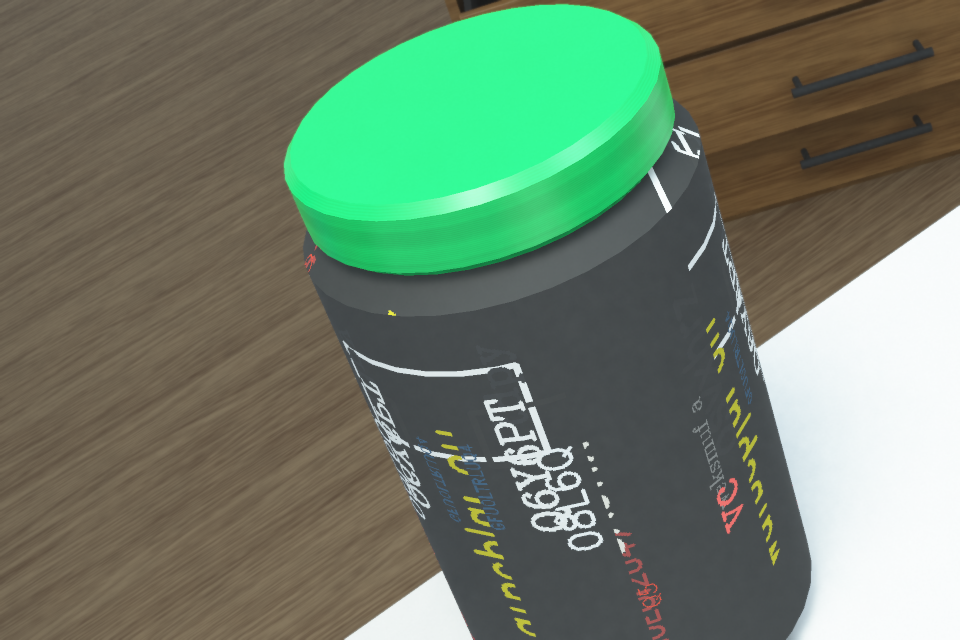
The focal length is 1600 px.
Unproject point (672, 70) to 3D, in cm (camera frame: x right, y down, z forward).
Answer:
(21.2, -27.5, 176.3)

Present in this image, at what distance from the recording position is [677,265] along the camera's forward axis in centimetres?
28.3

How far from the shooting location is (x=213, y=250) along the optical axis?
2.328 m

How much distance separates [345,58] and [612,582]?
2.491 m

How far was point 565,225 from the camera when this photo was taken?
26.9 centimetres

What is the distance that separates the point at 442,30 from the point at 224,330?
6.075 ft

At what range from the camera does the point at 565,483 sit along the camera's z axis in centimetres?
29.4

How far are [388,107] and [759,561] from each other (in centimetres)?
11.8

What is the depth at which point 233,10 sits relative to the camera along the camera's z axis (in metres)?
3.082

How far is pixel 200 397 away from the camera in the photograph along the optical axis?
202.5cm

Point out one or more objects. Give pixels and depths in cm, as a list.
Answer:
- jar [553, 331]: 27.5 cm

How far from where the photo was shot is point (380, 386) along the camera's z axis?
0.973ft

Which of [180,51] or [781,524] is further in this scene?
[180,51]

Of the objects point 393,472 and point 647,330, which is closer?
point 647,330

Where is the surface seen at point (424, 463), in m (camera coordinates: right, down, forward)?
(-0.011, 0.027, 0.304)

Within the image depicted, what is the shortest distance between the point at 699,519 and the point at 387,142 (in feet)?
0.307

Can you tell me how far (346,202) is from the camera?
0.274m

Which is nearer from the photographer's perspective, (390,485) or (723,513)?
(723,513)
